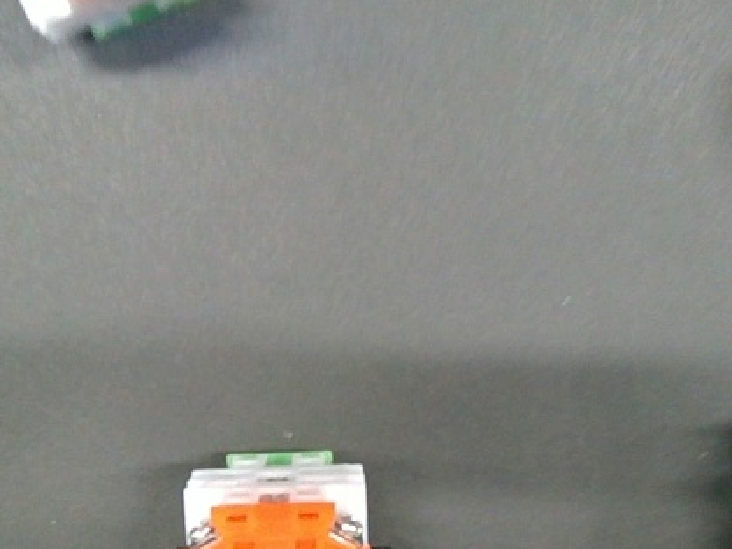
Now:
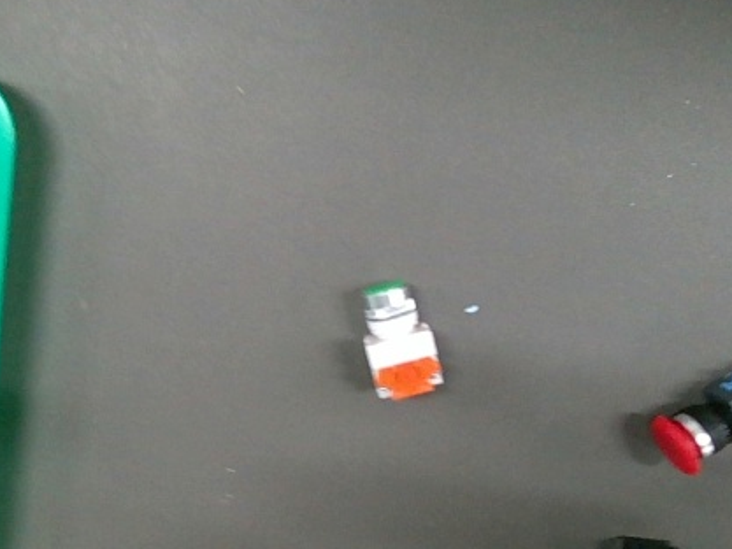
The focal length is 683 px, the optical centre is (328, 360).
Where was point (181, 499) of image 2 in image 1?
out of view
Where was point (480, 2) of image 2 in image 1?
out of view
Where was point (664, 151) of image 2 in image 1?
out of view
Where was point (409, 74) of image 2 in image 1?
out of view
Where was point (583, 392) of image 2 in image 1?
[645, 0]
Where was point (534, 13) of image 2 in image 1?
out of view
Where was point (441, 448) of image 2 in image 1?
[275, 210]
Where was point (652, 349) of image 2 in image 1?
out of view
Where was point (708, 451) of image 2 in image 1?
out of view
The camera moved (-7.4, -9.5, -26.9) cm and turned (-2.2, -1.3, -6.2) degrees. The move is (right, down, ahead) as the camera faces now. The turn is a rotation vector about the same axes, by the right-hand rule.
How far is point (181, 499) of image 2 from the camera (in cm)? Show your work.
Same point in image 1: out of view, so can't triangulate
Depth by eye ≈ 42.8 cm
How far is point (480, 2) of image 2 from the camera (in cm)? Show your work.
Same point in image 1: out of view, so can't triangulate
Depth by eye ≈ 35.7 cm
